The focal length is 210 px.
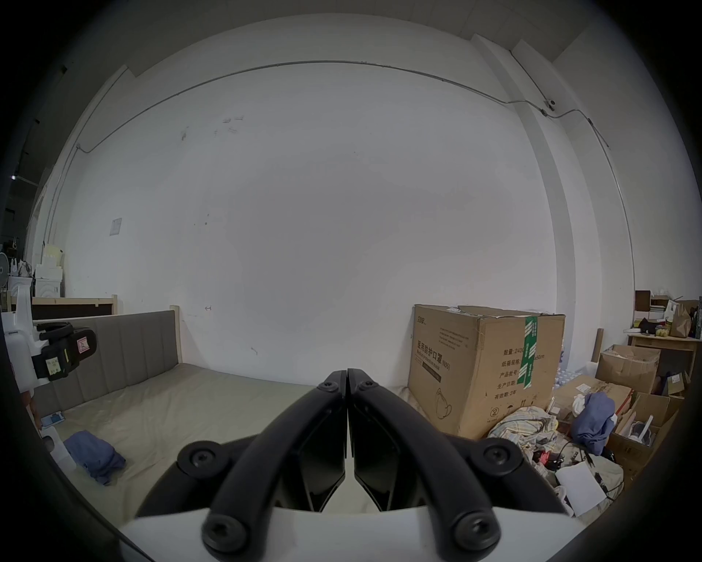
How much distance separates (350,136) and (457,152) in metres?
0.750

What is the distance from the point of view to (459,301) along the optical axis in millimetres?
1122

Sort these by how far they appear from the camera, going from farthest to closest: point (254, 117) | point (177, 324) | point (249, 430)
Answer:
point (254, 117) > point (177, 324) > point (249, 430)

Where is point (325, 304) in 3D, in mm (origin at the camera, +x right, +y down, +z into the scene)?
(-134, 126, 1104)

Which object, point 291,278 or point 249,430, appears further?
point 291,278

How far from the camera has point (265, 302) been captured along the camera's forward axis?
109.1 centimetres

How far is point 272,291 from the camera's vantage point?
109.5cm

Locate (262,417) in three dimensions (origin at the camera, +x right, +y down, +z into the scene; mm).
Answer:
(-364, 559, 689)

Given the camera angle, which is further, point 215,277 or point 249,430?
point 215,277

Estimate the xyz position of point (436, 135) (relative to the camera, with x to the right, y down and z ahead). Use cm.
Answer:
(60.9, -103.6, 116.2)

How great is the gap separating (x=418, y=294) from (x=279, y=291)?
770mm

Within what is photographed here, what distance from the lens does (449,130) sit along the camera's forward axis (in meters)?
1.167

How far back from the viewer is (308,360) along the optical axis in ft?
3.566

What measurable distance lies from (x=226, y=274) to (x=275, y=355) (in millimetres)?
550

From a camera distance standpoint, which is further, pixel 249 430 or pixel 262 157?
pixel 262 157

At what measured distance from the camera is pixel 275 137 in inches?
44.65

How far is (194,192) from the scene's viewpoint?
1.098 m

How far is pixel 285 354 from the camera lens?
1083 millimetres

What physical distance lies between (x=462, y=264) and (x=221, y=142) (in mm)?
1873

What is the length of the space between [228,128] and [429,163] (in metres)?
1.507

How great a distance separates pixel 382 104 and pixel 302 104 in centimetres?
59.9

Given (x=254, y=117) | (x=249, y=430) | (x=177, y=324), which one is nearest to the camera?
(x=249, y=430)

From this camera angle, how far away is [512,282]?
1.128 m
